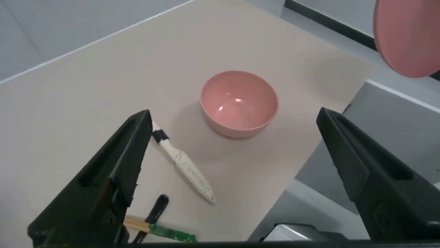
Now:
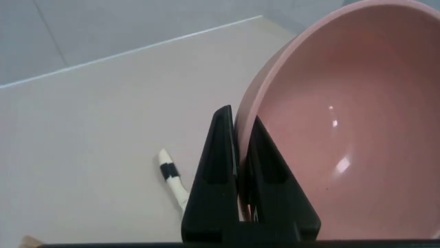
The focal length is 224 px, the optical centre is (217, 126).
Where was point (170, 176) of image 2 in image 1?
[161, 139]
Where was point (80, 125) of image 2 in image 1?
[74, 111]
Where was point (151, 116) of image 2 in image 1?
[135, 94]
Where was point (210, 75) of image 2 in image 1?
[180, 50]
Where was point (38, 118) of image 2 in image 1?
[33, 110]
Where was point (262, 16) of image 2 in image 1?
out of view
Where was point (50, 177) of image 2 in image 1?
[61, 156]
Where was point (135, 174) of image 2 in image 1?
hidden
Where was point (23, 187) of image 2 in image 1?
[41, 167]
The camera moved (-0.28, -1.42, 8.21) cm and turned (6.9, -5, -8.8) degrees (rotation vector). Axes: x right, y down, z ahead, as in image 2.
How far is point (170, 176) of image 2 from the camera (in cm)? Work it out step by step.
In image 1: (161, 139)
Lens distortion: small
Without the rotation = (161, 139) rotated by (-6.9, 5, 8.8) degrees = (177, 159)
Disparity in y = 159 - 176 = -17 px
Pixels from centre = 159 - 126 = 33 px
Depth = (focal length × move down - pixels from centre × move ahead) / disparity = (224 × (-1.42) - 33 × 8.21) / (-17) = (-318.08 - 270.93) / (-17) = -589.01 / (-17) = 34.6 cm
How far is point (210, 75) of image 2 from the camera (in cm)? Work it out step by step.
In image 1: (180, 50)
Lens distortion: small
Without the rotation = (180, 50) rotated by (-6.9, 5, 8.8) degrees = (210, 76)
Disparity in y = 76 - 75 = 1 px, too small to triangulate
Depth by eye ≈ 55.8 cm
